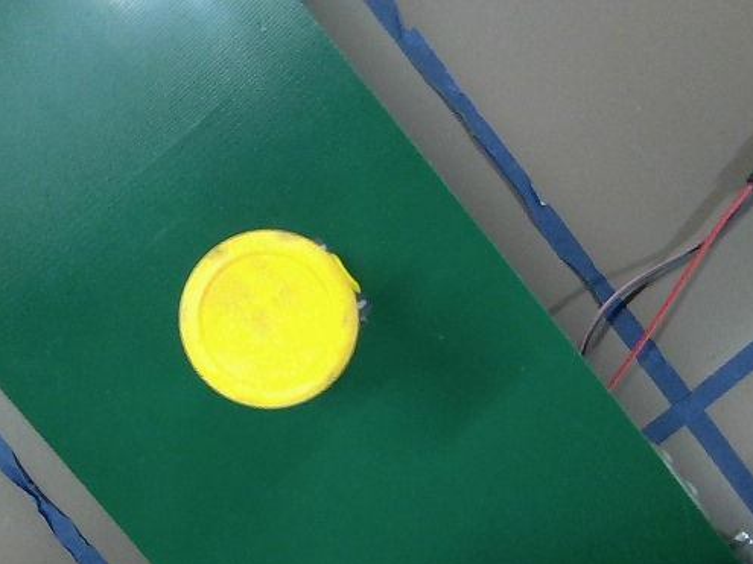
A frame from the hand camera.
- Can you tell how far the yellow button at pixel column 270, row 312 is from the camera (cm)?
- 17cm
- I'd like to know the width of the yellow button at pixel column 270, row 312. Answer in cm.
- 4cm
